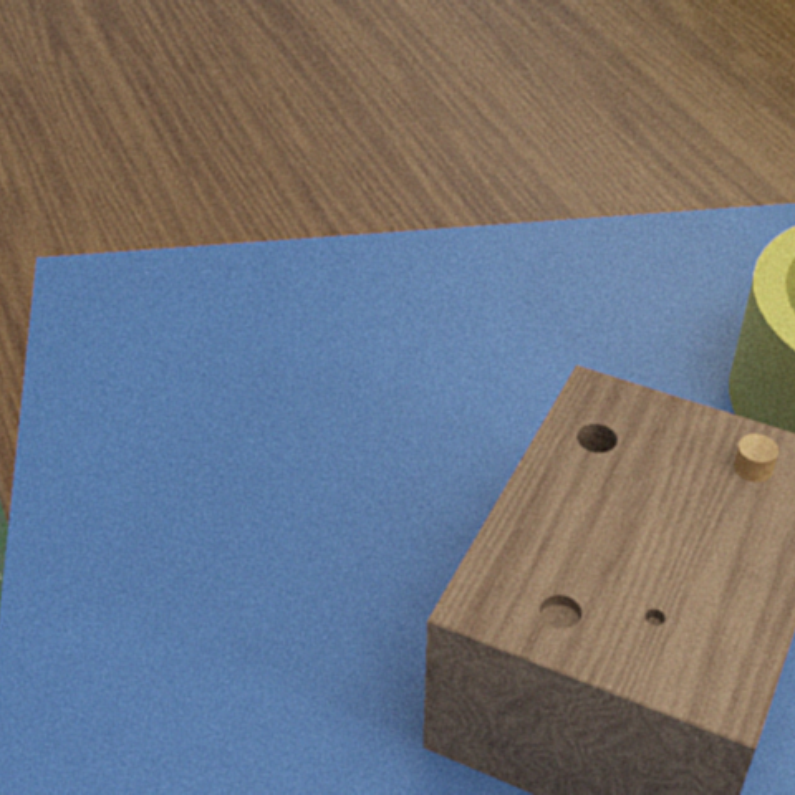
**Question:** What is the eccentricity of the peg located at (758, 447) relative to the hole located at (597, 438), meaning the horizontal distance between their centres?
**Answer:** ~4 centimeters.

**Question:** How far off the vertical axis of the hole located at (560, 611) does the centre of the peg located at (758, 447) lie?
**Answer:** ~8 centimeters.

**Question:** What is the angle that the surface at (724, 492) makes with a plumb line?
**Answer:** ~90 deg.

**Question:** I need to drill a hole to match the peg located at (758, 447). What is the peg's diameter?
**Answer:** ~1 centimeter.

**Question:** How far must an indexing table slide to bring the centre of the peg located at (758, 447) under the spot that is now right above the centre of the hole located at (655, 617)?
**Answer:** ~6 centimeters.

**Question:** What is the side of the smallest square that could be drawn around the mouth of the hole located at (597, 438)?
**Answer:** ~1 centimeter.

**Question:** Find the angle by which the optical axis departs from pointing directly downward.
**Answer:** ~46 deg.

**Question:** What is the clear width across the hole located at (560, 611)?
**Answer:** ~1 centimeter.

